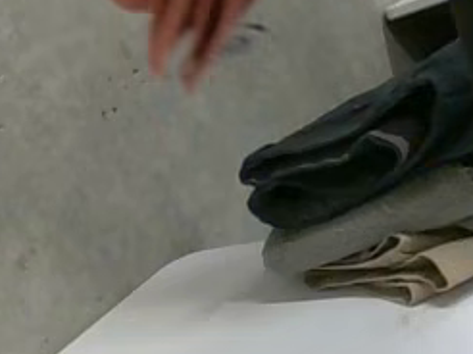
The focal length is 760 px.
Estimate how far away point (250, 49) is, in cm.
125.1
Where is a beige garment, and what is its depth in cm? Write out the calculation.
Location: (406, 268)
Edge pixels: (399, 235), (426, 299)
Size in pixels = √((426 − 399)² + (299 − 235)²) = 69 px
Physical size ≈ 5.3 cm
Distance from the camera = focal length × physical size ÷ size in pixels = 760 × 5.3 ÷ 69 = 58.4 cm
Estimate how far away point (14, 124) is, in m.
0.835
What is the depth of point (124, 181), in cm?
95.3
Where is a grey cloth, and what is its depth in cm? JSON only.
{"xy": [445, 197], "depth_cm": 55.8}
